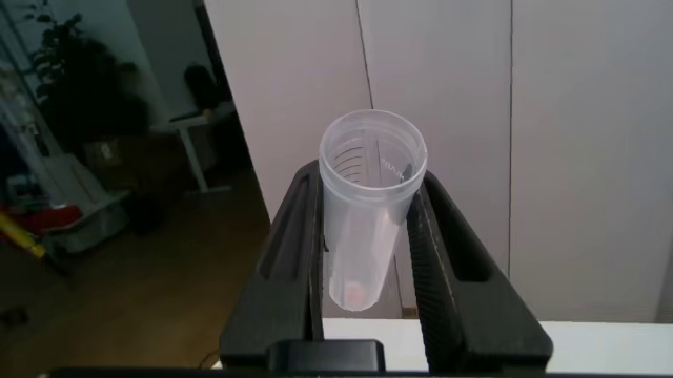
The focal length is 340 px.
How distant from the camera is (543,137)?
3.023 ft

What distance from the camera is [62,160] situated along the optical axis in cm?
270.5

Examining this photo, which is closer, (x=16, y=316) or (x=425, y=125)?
(x=425, y=125)

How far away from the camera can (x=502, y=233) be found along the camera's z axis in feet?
3.772

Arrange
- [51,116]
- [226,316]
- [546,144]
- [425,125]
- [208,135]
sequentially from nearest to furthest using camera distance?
[546,144] → [425,125] → [226,316] → [51,116] → [208,135]

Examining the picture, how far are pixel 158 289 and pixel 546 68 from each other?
7.160 ft

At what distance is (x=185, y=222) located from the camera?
9.324ft

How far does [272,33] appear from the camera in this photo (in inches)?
36.23

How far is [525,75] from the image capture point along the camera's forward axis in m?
0.906

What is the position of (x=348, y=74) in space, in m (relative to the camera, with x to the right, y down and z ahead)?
(0.053, -0.335, 0.998)

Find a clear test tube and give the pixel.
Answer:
(367, 227)

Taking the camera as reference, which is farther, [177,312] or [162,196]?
[162,196]

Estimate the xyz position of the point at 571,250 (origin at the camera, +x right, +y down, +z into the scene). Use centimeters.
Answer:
(69.0, 17.9, 96.4)

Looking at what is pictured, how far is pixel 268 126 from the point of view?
3.333 ft

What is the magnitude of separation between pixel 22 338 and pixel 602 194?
2.724 m

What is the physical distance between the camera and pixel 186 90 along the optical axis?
3273 mm

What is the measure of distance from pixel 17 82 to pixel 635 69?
325.3 centimetres

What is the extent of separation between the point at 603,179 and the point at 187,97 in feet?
10.903
